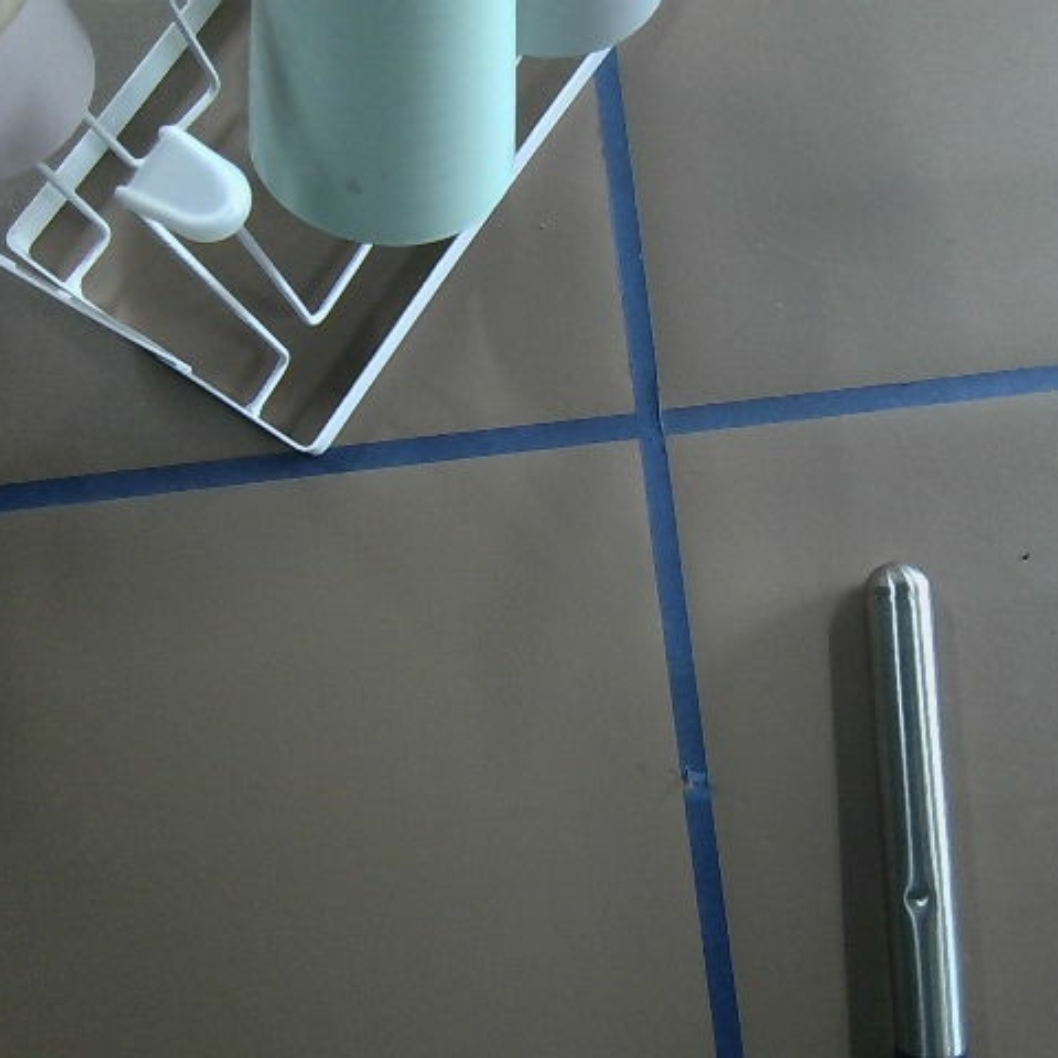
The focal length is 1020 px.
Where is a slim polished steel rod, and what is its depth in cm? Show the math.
Pixel: (907, 814)
Opposite edges: (886, 813), (949, 809)
Size in the image = sqrt((949 - 886)**2 + (813 - 809)**2) = 63 px
Physical size ~ 2.2 cm
Depth = focal length * physical size / size in the image = 1020 * 2.2 / 63 = 35.6 cm
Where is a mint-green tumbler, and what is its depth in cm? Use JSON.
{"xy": [384, 113], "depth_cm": 25.3}
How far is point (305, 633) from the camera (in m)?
0.37
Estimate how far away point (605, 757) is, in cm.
37.5
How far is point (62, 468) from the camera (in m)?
0.37
